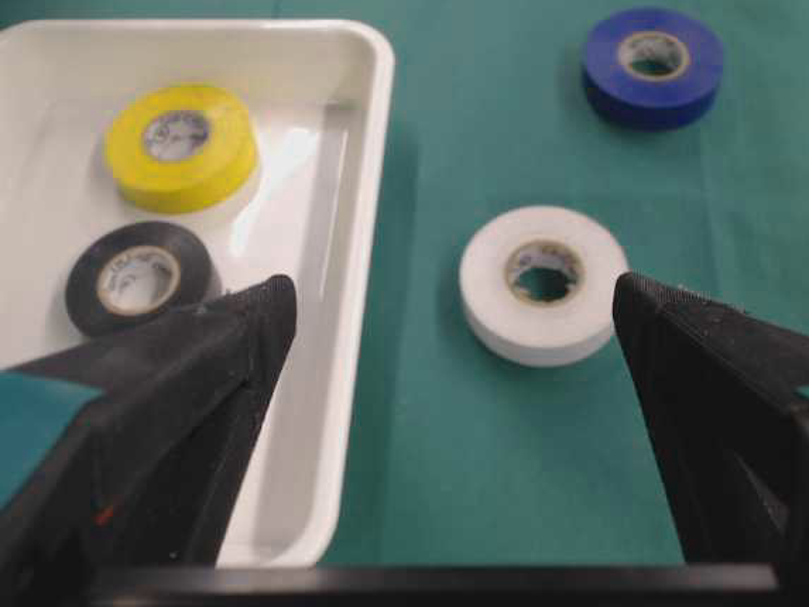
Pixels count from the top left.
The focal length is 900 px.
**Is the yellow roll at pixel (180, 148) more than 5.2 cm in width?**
Yes

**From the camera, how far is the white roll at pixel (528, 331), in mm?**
391 mm

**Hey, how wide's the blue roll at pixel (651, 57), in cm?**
7.2 cm

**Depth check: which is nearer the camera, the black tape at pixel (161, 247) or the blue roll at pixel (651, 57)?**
The black tape

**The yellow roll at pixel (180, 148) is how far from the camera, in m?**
0.457 m

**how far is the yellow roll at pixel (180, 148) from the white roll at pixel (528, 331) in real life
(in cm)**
20.3 cm

